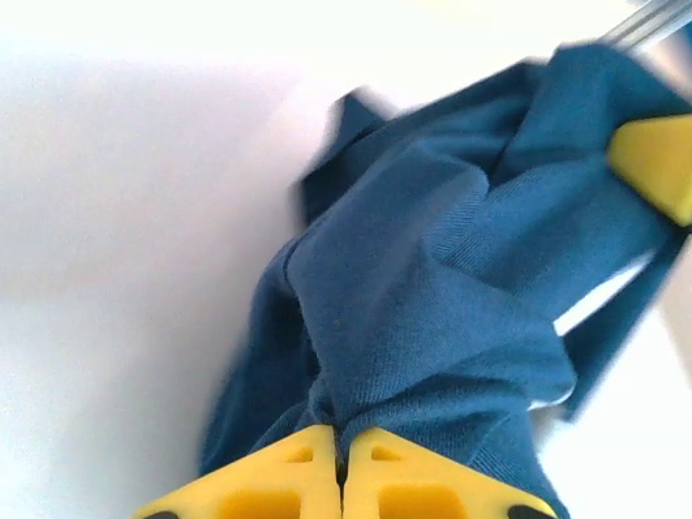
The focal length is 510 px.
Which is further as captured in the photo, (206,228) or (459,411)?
(206,228)

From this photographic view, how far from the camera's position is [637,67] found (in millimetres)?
180

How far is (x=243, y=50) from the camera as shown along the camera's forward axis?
0.378m

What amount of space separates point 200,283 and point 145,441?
0.089 meters

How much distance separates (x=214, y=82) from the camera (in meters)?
0.351

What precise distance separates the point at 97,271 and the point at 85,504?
0.359 ft

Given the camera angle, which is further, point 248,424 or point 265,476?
point 248,424

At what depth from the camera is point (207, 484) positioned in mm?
70

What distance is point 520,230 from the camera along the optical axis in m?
0.145

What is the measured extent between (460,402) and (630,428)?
492 mm

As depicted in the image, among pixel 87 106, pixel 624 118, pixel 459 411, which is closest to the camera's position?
pixel 459 411

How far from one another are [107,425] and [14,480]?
41 mm

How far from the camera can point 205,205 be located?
0.312 metres

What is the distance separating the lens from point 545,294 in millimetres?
138

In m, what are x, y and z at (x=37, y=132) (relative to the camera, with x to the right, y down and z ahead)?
(-0.164, -0.067, 0.267)

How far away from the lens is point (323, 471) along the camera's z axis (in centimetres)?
7.3

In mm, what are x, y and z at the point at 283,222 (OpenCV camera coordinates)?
(-42, -25, 343)

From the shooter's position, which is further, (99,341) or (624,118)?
(99,341)

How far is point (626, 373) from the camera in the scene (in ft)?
1.757

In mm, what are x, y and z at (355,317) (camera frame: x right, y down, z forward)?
(2, 13, 113)

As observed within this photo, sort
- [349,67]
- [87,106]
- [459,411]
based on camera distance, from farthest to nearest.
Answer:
[349,67] > [87,106] > [459,411]

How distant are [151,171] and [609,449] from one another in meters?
0.453

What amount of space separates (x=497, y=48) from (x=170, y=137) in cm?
47.6
